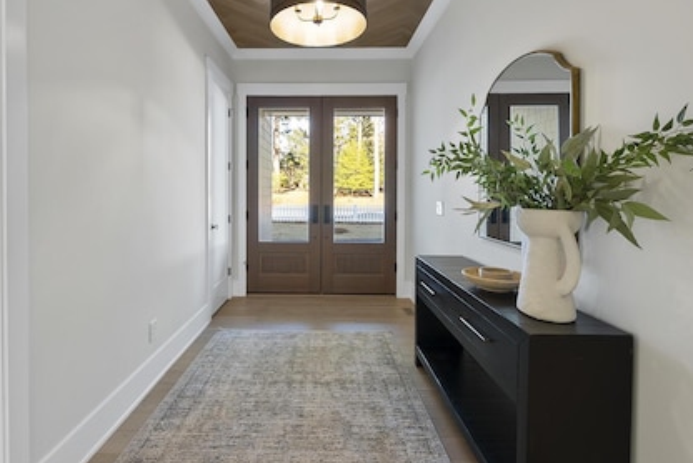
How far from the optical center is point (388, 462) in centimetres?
202

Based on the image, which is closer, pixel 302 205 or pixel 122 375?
pixel 122 375

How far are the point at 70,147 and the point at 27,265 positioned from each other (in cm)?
54

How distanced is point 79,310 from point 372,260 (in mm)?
3542

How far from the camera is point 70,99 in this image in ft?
5.51

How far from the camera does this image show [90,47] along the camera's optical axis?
5.92 feet

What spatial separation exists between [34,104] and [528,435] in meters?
2.06

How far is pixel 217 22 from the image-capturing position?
372cm

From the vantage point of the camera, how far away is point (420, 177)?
4.41 metres

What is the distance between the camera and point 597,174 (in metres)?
1.38

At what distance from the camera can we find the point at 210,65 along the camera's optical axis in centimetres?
369

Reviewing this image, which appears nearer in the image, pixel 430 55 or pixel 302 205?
pixel 430 55

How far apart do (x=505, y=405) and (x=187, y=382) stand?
1.87m

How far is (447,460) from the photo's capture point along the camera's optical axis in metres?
2.06

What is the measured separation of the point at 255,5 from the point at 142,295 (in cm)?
258

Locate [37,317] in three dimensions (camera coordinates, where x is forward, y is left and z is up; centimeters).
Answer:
(154, 118, -32)

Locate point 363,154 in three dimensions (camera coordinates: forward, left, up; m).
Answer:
(4.89, -0.19, 0.93)

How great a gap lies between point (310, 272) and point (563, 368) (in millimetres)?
3755

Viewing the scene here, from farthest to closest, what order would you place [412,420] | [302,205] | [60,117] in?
[302,205]
[412,420]
[60,117]

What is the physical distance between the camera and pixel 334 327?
3.90 meters

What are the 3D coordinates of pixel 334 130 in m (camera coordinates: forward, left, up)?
(4.83, 0.16, 1.20)

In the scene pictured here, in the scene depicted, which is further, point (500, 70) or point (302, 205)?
point (302, 205)

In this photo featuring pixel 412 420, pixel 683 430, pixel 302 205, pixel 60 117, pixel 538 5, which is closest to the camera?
pixel 683 430
